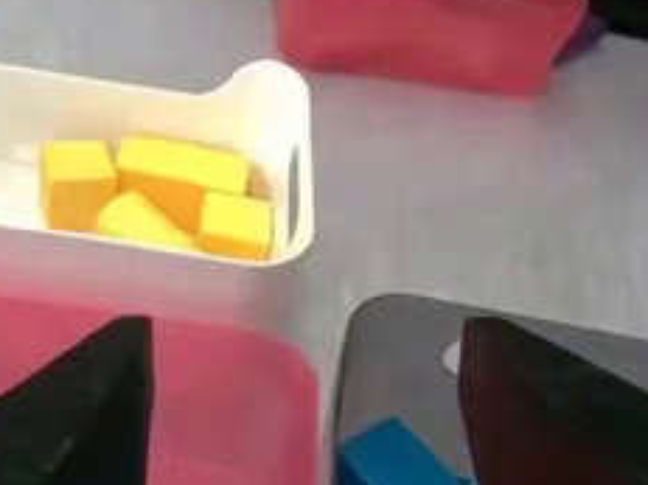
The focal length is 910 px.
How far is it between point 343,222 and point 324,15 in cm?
14.7

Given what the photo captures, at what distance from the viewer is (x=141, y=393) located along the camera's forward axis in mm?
96

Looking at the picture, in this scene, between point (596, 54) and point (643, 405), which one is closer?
point (643, 405)

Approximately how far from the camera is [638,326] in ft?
1.53

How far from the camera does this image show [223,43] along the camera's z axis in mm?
581

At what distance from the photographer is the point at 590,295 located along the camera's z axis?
1.555 ft

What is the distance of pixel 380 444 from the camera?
33.1 cm

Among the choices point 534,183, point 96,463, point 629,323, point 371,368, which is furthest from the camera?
point 534,183

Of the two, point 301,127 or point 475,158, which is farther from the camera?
point 475,158

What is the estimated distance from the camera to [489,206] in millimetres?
513

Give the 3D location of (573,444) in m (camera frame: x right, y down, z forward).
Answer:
(0.021, 0.017, 0.082)

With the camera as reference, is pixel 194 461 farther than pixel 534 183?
No

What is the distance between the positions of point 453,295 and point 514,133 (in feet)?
0.54

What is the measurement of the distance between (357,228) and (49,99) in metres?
0.17

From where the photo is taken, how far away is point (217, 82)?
54.4cm

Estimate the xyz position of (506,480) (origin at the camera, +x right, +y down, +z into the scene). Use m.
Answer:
(0.018, 0.024, 0.096)

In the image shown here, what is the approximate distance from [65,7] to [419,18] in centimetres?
22.6

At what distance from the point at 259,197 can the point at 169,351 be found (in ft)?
0.43

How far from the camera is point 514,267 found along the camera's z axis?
0.48 meters

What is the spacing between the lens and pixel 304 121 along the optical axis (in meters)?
0.38

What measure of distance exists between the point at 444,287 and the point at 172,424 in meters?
0.17

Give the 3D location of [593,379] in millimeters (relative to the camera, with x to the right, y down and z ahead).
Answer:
(25, 13, 90)

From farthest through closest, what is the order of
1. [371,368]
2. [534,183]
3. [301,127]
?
[534,183]
[301,127]
[371,368]
